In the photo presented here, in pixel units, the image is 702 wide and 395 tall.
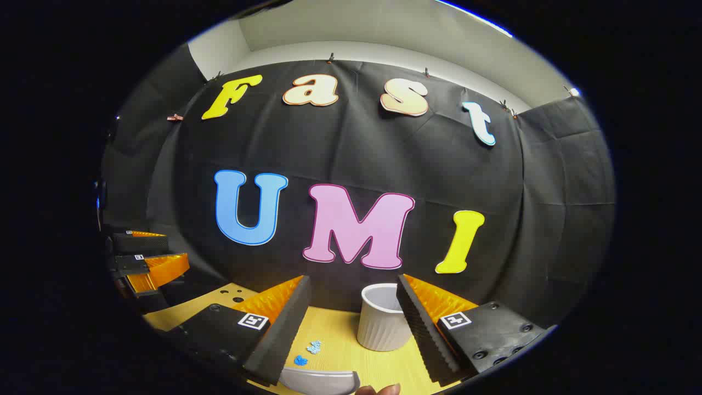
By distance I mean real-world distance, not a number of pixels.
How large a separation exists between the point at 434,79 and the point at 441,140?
1.242 feet

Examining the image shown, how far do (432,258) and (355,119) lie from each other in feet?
2.04

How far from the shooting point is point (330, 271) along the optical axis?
57.8 cm

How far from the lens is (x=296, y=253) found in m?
0.58

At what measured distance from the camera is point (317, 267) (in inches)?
22.76

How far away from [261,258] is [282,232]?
161mm

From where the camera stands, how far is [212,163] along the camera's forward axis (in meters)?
0.55

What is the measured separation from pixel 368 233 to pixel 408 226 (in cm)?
13.5

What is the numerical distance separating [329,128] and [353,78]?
29.1 cm

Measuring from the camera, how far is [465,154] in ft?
1.78

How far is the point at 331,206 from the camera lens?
553 mm

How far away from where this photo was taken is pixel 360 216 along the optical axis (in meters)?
0.56

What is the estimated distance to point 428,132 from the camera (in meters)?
0.54

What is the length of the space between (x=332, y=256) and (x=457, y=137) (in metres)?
0.68

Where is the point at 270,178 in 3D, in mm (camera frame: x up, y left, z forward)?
(94, 284, 556)

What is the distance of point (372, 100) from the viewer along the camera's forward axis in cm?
54.4

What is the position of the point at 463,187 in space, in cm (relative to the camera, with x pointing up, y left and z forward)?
(6.0, -40.7, 54.7)

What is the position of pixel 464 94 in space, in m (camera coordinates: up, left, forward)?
(0.567, -0.520, 0.534)
